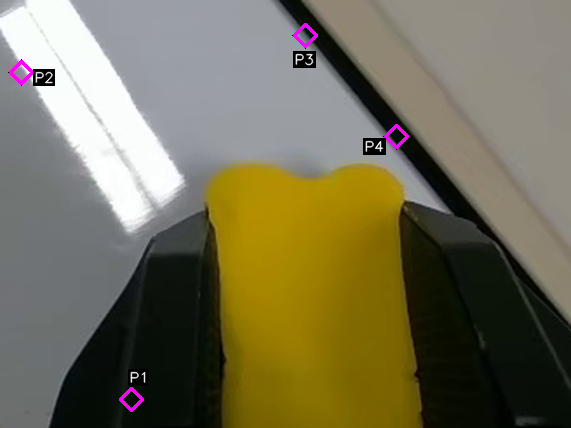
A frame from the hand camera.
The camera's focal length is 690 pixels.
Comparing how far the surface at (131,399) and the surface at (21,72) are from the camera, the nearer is the surface at (131,399).
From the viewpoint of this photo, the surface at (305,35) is 11.6 cm away.
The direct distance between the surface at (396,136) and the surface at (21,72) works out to 6.3 cm.
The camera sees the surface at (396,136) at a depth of 11.8 cm.
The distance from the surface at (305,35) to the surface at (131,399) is 7.3 cm.
